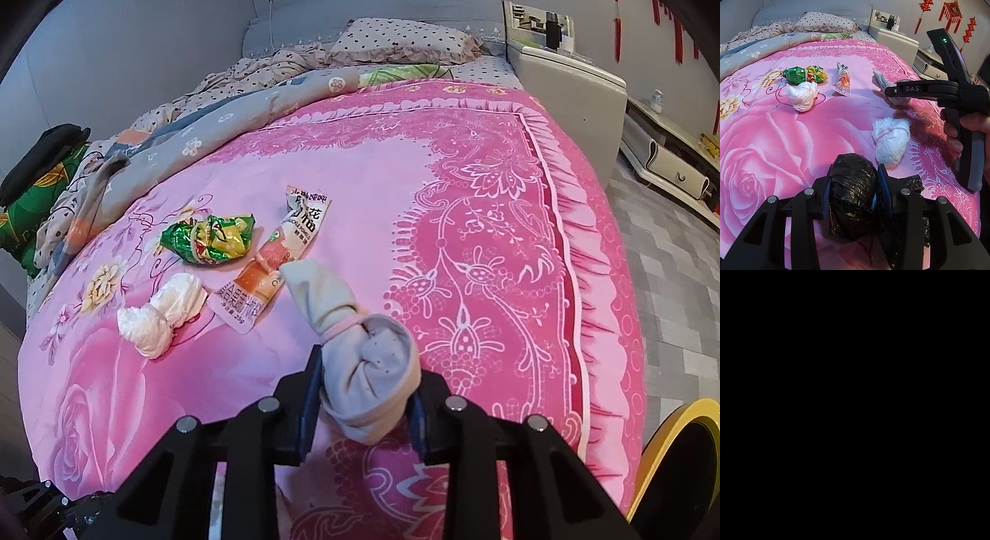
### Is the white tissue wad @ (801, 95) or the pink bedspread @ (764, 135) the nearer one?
The pink bedspread.

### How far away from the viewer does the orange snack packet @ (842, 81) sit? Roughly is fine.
251 mm.

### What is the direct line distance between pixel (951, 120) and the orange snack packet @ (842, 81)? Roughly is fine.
216 mm.

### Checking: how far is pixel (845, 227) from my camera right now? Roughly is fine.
76 mm.

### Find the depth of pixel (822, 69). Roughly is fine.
260 mm.

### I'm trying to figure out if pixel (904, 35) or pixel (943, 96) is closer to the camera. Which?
Pixel (943, 96).

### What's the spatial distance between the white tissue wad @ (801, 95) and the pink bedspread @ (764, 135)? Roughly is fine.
83 mm.

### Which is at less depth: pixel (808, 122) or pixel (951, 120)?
Pixel (951, 120).

